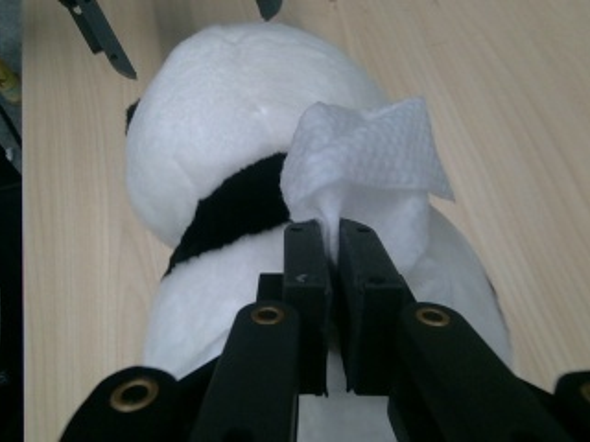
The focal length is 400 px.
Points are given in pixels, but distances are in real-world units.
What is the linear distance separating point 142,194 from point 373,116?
0.350 ft

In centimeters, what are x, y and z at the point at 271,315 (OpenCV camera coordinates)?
(-0.4, 1.7, 7.0)

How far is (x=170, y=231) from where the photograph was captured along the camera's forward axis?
17.4 cm

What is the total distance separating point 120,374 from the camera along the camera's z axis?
57 mm

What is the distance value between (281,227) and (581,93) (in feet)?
0.980

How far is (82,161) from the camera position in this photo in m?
0.284

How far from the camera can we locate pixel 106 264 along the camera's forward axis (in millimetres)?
255

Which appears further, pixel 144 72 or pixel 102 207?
pixel 144 72

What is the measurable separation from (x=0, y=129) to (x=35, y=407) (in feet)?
3.776

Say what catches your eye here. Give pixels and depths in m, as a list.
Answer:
- white wet wipe (369, 153): 0.112 m

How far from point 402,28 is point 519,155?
137mm

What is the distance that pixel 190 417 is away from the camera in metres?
0.058

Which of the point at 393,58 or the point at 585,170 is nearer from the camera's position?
the point at 585,170

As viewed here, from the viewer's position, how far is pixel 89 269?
0.254 m

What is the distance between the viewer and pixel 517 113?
0.290 meters

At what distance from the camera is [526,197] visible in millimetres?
265

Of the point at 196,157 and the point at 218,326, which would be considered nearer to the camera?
the point at 218,326

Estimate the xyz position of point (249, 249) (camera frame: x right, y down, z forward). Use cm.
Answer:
(-1.2, 0.8, 10.6)
